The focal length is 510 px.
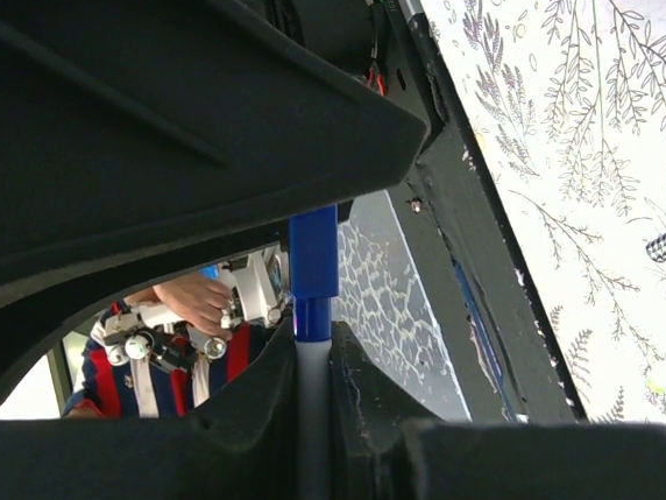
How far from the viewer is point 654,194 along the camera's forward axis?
0.644ft

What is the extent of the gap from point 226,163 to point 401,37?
0.279 m

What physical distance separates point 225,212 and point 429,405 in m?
0.420

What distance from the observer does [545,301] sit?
0.902 feet

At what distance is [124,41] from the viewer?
8.1 cm

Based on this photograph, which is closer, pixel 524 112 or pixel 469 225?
pixel 524 112

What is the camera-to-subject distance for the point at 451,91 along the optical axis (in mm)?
308

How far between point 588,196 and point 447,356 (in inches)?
8.03

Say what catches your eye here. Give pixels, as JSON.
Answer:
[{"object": "white-barrelled pen", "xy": [312, 441]}]

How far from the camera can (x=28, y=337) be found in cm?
12.7

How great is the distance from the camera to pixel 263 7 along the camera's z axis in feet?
1.016

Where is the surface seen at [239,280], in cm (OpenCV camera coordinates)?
(-19.5, 6.3, 104.1)

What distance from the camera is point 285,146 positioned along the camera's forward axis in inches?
3.42

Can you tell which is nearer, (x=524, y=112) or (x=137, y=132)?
(x=137, y=132)

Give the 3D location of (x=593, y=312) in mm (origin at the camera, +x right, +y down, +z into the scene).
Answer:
(125, 30, 244)

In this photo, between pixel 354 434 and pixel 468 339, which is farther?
pixel 468 339

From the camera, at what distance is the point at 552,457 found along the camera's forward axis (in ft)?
0.104

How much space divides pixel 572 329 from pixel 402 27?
212 mm
